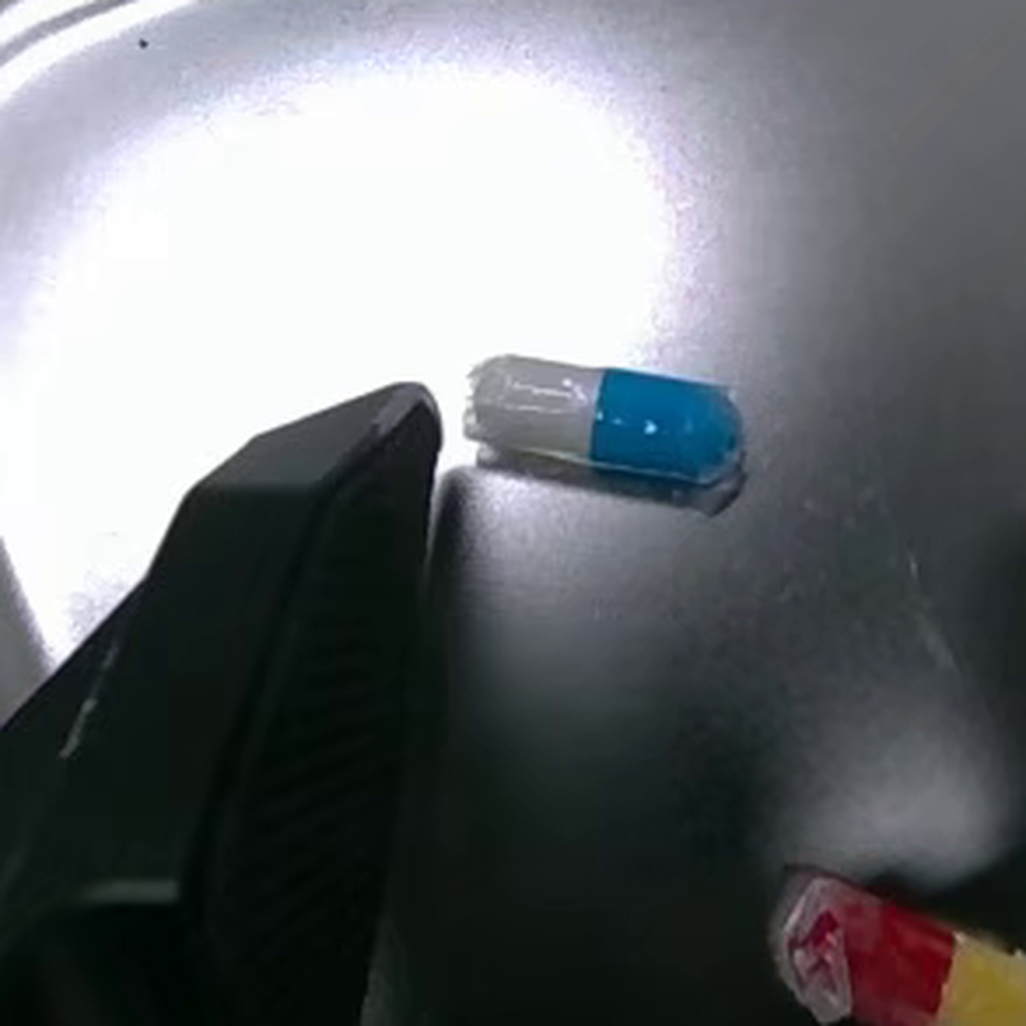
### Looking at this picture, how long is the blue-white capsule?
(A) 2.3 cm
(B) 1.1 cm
A

